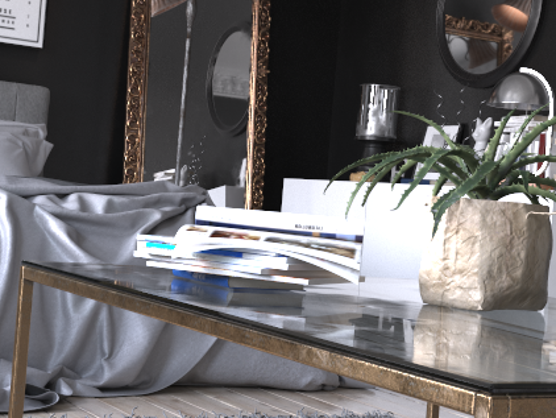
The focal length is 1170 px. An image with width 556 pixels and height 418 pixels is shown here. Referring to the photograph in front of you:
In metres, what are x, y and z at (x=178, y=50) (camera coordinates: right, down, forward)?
(-0.63, -1.00, 7.41)

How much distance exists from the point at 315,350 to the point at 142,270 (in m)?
1.00

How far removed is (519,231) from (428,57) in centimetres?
530

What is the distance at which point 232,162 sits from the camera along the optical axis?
24.9ft

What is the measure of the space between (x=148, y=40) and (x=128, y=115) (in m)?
0.49

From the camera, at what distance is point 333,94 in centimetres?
810

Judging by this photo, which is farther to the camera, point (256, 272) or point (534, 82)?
point (534, 82)

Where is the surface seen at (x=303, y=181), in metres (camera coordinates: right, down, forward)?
(0.16, -0.17, 7.11)

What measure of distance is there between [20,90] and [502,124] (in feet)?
17.0

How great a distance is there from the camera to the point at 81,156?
7197mm

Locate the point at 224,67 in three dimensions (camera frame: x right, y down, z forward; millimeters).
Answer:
(-345, -913, 7578)

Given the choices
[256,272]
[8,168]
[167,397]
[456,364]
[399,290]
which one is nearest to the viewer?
[456,364]

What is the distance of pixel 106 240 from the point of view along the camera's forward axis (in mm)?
4408

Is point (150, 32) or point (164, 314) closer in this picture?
point (164, 314)

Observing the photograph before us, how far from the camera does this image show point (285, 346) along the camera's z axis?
1.46m

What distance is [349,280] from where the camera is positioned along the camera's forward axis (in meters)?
1.96

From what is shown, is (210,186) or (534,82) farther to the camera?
(210,186)

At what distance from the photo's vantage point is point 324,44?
8047 millimetres

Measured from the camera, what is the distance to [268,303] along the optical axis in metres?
1.81

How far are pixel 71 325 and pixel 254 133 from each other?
144 inches

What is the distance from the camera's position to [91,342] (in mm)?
4209

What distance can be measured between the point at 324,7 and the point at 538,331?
6.50 meters

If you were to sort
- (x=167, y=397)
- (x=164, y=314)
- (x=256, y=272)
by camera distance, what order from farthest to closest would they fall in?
(x=167, y=397) > (x=256, y=272) > (x=164, y=314)
